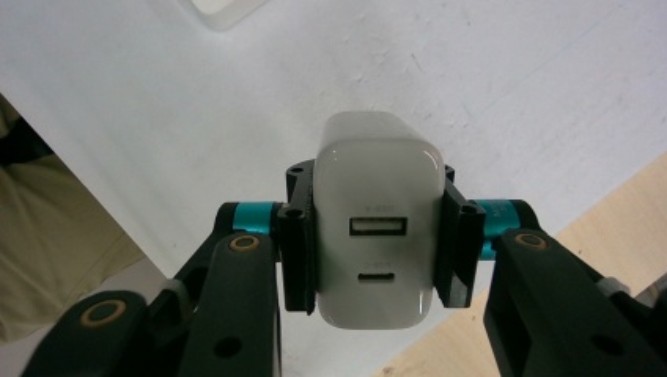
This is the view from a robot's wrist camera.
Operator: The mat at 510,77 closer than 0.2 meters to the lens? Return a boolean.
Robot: false
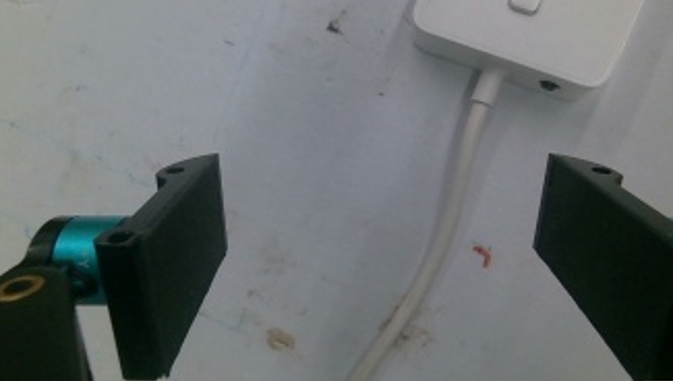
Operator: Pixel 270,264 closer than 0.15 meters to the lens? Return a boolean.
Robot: false
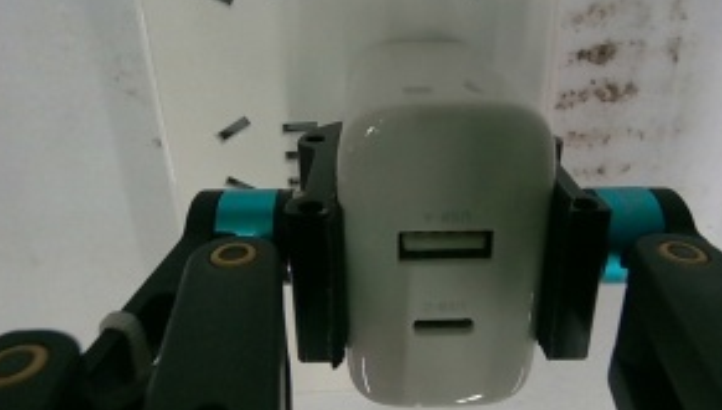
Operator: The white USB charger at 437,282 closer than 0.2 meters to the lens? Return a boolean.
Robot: true
